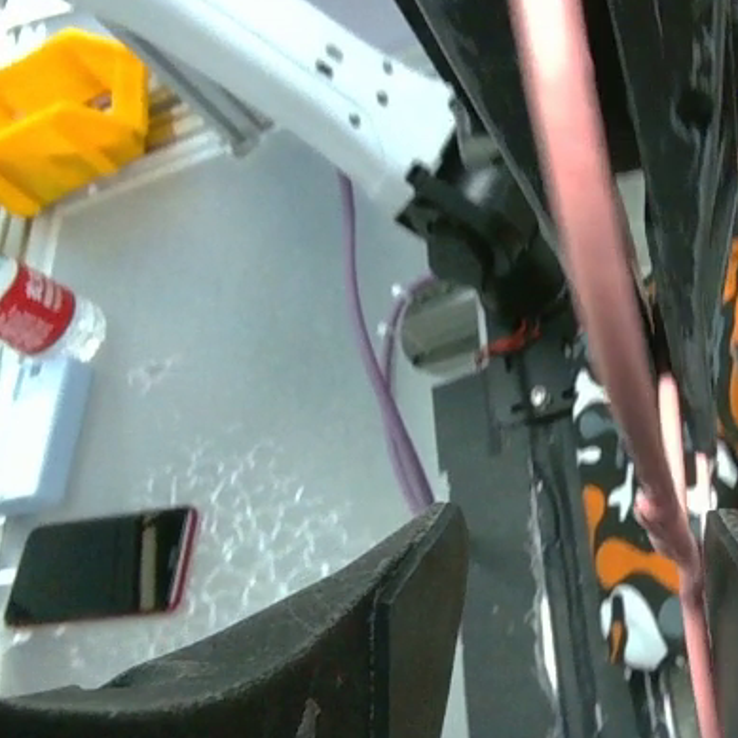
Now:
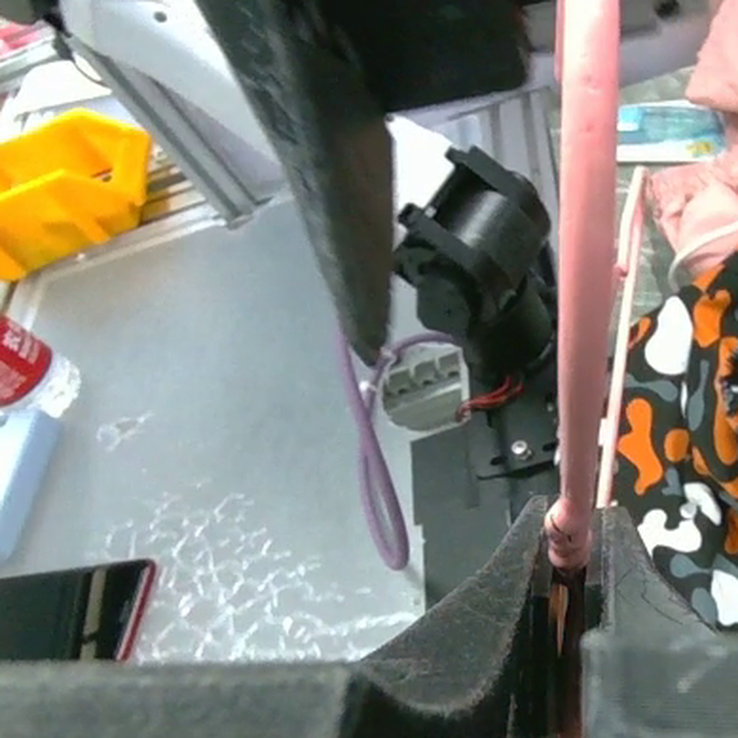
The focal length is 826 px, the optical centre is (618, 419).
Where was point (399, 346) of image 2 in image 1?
[414, 287]
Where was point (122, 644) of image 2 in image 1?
[174, 587]
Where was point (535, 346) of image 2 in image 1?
[551, 289]
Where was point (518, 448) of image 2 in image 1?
[538, 395]
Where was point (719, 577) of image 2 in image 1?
hidden
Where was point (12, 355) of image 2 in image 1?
[36, 306]
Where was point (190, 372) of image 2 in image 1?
[211, 314]
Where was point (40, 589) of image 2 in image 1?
[95, 535]
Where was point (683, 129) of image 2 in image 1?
hidden
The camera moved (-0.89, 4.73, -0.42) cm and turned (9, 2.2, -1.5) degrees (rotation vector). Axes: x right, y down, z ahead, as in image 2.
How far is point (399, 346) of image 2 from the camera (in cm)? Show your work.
In image 1: (414, 287)
Lens distortion: small
With the camera's turn undone = (414, 287) rotated by (-9, -2.2, 1.5) degrees = (385, 412)
Shift in y = 412 - 346 = 66 px
Pixels from centre = 412 - 419 = -7 px
Depth = (focal length * move down - pixels from centre * move ahead) / shift = (826 * 4.73 - (-7) * (-0.42)) / 66 = (3906.98 - 2.94) / 66 = 3904.04 / 66 = 59.2 cm
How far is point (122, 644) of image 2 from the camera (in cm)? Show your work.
In image 1: (174, 587)
Lens distortion: small
With the camera's turn undone = (174, 587) rotated by (-9, -2.2, 1.5) degrees = (104, 720)
Shift in y = 720 - 644 = 76 px
Pixels from centre = 720 - 419 = 301 px
Depth = (focal length * move down - pixels from centre * move ahead) / shift = (826 * 4.73 - 301 * (-0.42)) / 76 = (3906.98 - (-126.42)) / 76 = 4033.4 / 76 = 53.1 cm
